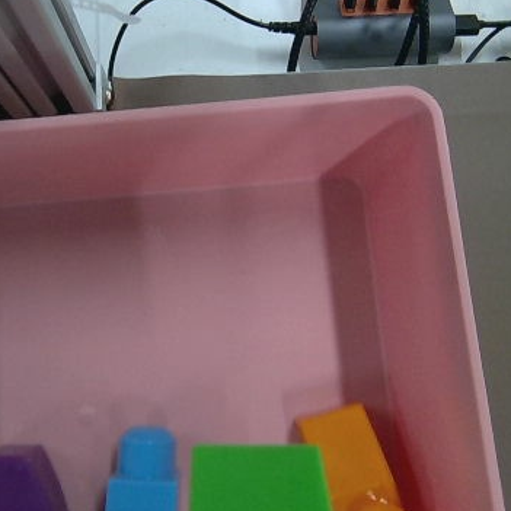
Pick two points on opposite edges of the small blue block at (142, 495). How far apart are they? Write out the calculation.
True size ~ 3.2 cm
Edges: (106, 493), (177, 497)
Apparent size = sqrt((177 - 106)**2 + (497 - 493)**2) = 71 px
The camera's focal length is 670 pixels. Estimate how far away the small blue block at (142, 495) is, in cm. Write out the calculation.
Depth = focal length * true size / apparent size = 670 * 3.2 / 71 = 30.2 cm
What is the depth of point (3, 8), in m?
0.237
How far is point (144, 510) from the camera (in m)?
0.297
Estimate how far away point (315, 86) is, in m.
0.371
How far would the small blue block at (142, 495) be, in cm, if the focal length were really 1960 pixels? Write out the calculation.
Depth = focal length * true size / apparent size = 1960 * 3.2 / 71 = 88.3 cm
